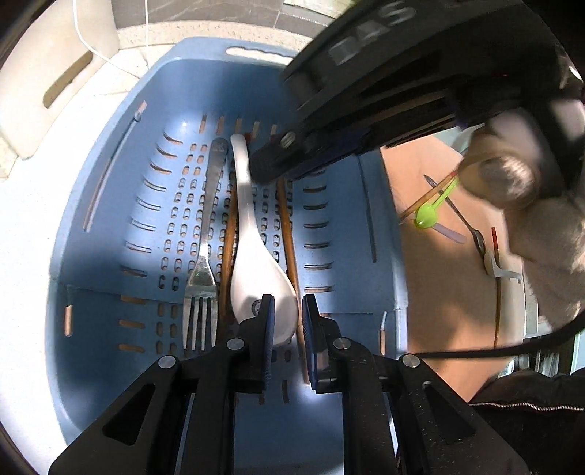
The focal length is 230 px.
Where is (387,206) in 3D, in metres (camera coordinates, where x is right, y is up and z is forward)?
(0.059, 0.022, 0.125)

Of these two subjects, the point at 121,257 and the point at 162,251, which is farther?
the point at 162,251

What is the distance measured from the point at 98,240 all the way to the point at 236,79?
0.537 feet

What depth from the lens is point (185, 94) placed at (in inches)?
6.14

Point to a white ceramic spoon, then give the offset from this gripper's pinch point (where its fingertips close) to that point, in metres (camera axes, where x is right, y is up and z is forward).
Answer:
[252,263], offset (-0.023, 0.021, 0.015)

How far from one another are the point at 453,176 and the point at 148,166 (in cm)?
39.5

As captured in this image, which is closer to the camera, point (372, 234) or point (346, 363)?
point (346, 363)

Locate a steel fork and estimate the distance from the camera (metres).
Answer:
(205, 256), 0.155 metres

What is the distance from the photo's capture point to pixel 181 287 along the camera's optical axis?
0.144 meters

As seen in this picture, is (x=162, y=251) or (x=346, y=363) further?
(x=162, y=251)

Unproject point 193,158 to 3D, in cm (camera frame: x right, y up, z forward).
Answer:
(-8.4, 7.5, 17.7)

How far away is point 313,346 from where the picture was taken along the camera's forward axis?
0.080 m

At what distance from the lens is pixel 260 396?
131 millimetres

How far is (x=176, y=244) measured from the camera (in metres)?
0.152

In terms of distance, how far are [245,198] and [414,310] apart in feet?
0.558

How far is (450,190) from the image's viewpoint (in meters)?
0.252

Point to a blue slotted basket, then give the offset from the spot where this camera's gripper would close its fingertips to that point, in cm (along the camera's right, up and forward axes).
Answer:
[110,329], offset (-11.5, -2.1, -2.8)

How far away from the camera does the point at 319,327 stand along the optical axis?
3.56 inches

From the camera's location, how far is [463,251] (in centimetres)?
22.1

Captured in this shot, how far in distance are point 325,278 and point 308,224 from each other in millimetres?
48

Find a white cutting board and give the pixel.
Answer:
(55,73)

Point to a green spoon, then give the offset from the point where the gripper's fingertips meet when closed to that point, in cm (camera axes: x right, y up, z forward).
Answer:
(426,217), offset (14.3, 6.1, 7.0)
